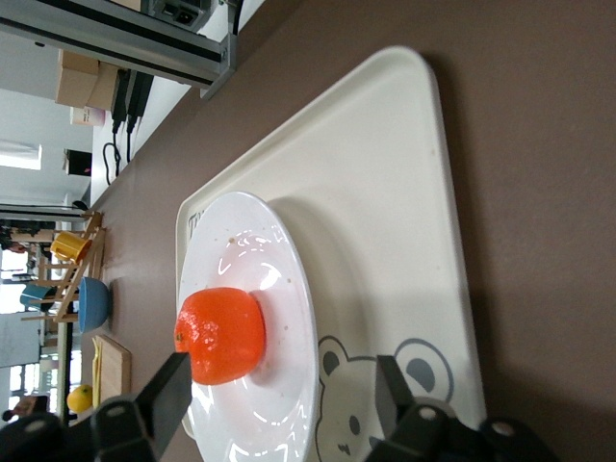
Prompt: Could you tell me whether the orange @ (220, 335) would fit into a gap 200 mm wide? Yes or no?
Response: Yes.

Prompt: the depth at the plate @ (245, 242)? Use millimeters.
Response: ~259 mm.

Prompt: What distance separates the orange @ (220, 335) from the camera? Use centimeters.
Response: ~23.6 cm.

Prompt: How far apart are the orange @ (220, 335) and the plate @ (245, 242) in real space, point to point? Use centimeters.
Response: ~6.4 cm.

